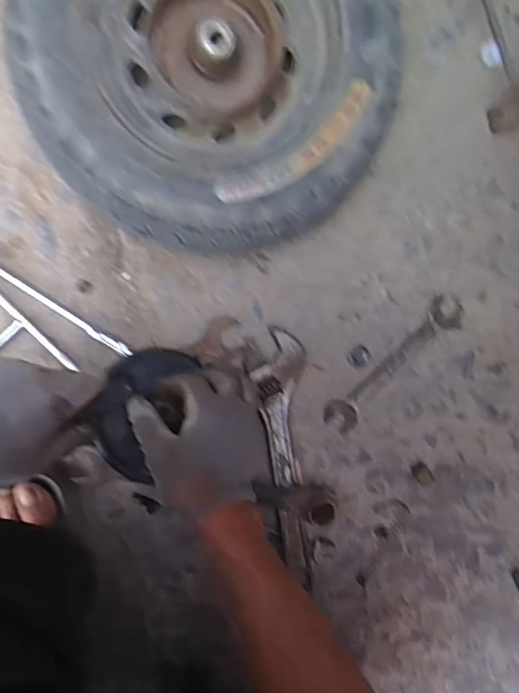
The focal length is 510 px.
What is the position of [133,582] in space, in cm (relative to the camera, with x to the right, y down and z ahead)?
(-13.5, 25.2, 52.7)

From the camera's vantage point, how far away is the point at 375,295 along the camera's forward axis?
22.22 inches

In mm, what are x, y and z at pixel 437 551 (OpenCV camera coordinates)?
(207, 239, 582)

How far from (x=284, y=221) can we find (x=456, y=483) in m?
0.360

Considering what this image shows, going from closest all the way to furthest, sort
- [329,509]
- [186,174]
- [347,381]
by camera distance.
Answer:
[186,174]
[329,509]
[347,381]

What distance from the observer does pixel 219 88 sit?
1.622 feet

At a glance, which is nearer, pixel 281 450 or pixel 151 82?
pixel 151 82

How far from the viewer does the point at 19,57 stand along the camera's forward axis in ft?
1.382

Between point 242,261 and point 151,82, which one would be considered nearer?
point 151,82

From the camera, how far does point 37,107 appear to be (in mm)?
426

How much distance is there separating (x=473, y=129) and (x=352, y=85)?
18.1 cm

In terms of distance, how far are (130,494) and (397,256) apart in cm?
37.8

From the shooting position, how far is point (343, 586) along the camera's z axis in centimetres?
56.7

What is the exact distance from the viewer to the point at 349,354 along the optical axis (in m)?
0.555

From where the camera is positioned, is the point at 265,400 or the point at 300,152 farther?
the point at 265,400

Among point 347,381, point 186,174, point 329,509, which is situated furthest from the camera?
point 347,381

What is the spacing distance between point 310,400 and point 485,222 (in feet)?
0.878

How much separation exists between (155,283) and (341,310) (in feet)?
0.647

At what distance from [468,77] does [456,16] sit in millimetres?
64

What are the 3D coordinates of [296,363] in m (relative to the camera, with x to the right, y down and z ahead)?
(0.038, 0.019, 0.529)

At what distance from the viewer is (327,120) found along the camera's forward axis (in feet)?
1.570

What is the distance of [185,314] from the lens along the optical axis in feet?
1.721

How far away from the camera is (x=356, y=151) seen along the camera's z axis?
0.474 metres
